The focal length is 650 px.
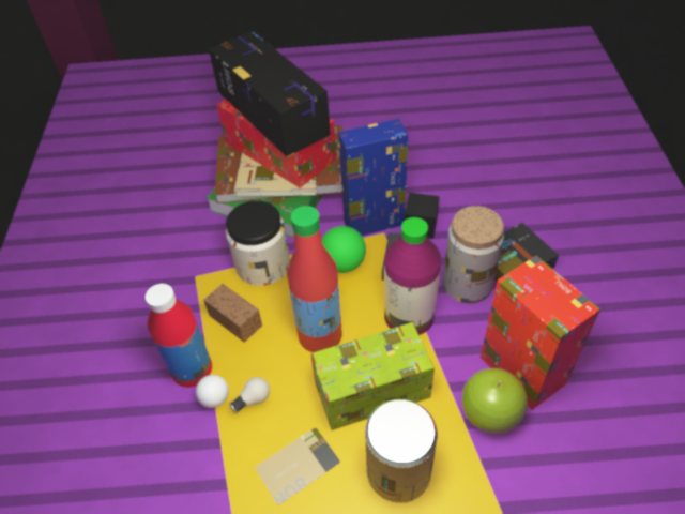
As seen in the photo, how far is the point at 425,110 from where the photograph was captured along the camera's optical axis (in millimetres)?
1165

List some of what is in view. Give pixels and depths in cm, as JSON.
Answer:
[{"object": "bottle", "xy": [177, 336], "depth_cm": 73.8}, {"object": "box", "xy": [537, 329], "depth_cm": 68.8}, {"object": "bulb", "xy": [250, 394], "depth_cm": 78.3}]

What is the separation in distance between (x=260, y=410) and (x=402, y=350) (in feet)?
0.64

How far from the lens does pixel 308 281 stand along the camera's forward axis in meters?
0.73

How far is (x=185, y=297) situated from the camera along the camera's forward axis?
918mm

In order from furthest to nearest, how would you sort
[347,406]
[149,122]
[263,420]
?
1. [149,122]
2. [263,420]
3. [347,406]

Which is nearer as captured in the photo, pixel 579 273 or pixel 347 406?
pixel 347 406

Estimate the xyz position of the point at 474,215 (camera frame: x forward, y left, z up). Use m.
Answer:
(0.818, -0.168, 0.052)

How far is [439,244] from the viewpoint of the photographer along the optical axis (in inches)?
37.81

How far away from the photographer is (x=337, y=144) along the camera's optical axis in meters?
1.04

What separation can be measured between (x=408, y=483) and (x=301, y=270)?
0.26 metres

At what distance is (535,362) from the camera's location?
724mm

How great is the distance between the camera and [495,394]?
0.73 meters

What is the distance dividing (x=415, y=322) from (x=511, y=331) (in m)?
0.14

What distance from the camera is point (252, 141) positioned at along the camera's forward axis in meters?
0.98

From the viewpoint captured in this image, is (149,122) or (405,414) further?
(149,122)

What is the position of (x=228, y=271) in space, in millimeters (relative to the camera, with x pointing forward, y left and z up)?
(944, 167, -21)

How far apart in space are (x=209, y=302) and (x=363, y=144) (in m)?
0.29
